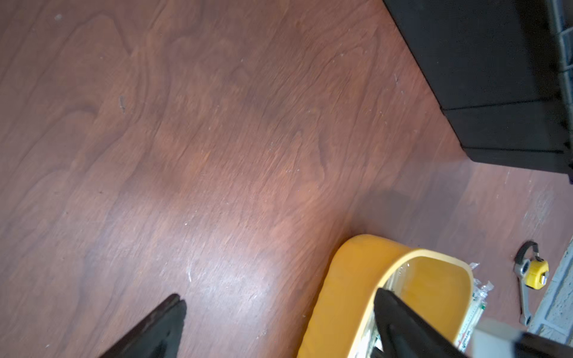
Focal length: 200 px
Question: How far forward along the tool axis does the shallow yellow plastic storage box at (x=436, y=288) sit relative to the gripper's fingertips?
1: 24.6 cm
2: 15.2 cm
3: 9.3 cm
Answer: 3

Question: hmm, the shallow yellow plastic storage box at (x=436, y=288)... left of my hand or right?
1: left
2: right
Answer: 2

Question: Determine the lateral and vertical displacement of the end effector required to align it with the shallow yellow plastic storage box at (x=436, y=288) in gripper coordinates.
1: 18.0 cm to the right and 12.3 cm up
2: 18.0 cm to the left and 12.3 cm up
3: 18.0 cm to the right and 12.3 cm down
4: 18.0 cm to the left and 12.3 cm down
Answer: 3

